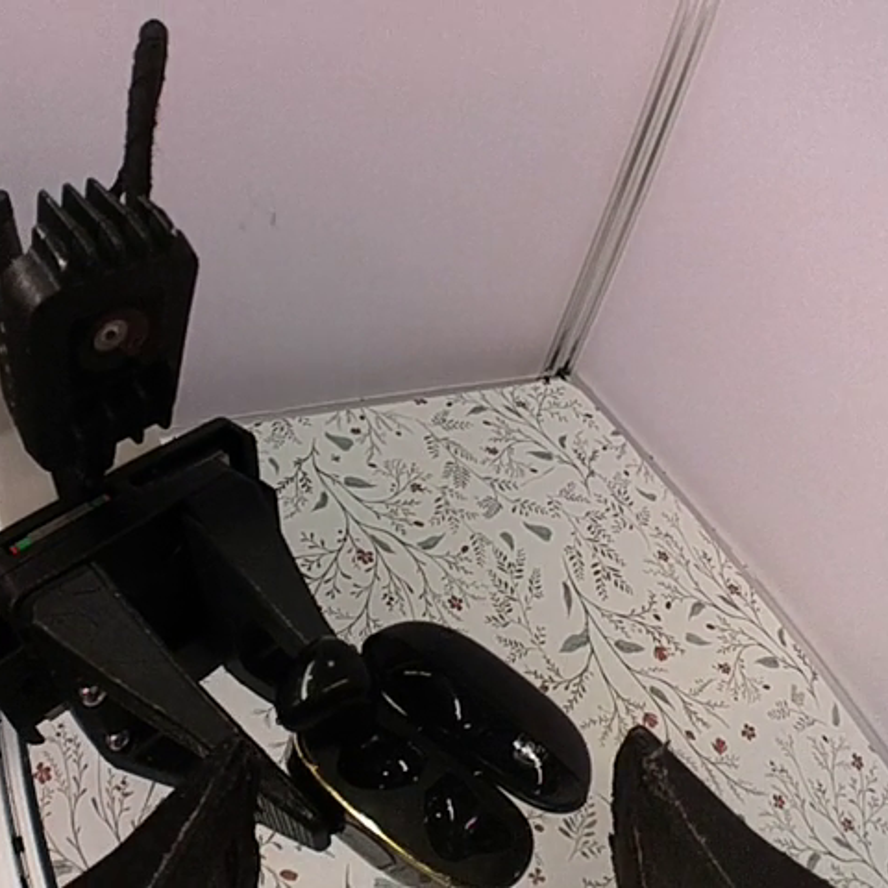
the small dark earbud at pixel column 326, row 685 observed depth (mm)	103
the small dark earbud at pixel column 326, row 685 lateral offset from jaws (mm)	19 to the left
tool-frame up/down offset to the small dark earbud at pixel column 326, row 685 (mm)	5 up
